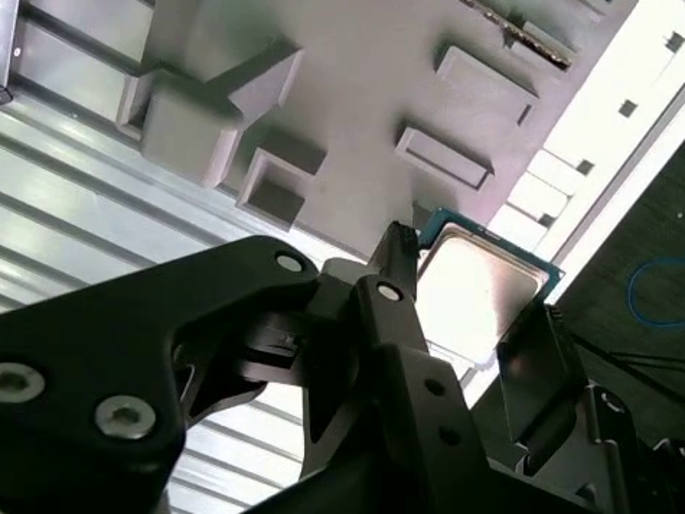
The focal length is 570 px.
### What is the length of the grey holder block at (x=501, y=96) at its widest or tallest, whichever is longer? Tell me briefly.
The span of the grey holder block at (x=501, y=96) along its longest direction is 5.4 centimeters.

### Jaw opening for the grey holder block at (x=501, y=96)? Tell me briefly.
The width across the grey holder block at (x=501, y=96) works out to 1.8 centimeters.

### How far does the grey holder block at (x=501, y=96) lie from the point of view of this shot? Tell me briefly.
The camera sees the grey holder block at (x=501, y=96) at a depth of 30.9 centimeters.

